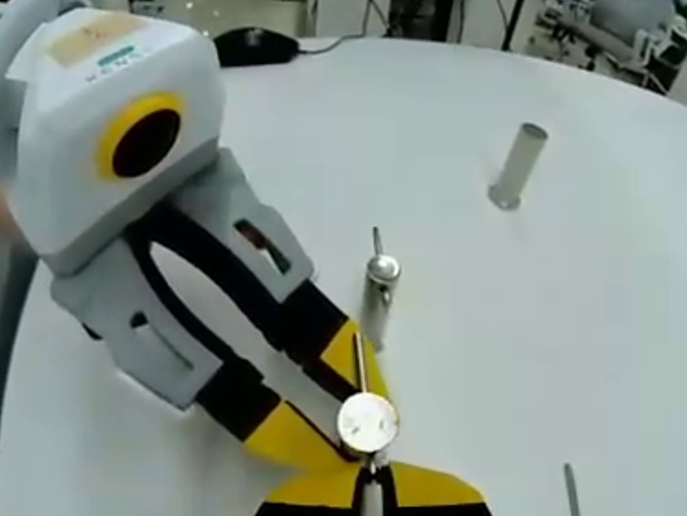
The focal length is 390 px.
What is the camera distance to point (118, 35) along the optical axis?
7.1 cm

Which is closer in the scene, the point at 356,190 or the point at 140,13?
the point at 356,190

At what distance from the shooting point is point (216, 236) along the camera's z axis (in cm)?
13.3

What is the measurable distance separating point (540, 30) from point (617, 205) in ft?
9.205

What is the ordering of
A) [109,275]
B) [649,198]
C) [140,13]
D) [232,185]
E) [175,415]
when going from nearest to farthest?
[109,275], [232,185], [175,415], [649,198], [140,13]

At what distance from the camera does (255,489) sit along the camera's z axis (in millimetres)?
149

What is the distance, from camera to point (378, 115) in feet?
1.081

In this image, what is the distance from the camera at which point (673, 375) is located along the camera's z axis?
18.6 cm

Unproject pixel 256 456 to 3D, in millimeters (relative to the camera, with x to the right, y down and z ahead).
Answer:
(-41, 89, 159)

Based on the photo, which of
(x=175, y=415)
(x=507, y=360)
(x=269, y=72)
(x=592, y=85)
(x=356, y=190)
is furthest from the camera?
(x=592, y=85)

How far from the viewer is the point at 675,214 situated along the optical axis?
0.951 ft

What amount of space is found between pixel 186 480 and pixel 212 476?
0.043 feet

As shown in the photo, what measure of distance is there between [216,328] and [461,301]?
13.7cm

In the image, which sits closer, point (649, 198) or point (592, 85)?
point (649, 198)

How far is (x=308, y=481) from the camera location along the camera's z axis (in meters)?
0.092

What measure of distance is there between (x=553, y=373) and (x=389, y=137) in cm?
21.7

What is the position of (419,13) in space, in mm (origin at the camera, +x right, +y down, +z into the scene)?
(462, -1603, 2157)

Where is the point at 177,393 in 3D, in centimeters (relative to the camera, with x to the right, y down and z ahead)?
(-5.3, 4.1, 11.0)

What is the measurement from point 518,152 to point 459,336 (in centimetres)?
12.8

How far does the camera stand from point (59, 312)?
7.78 inches

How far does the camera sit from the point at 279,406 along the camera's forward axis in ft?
0.393

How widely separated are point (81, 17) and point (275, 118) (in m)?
0.254

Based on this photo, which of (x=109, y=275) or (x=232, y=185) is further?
(x=232, y=185)
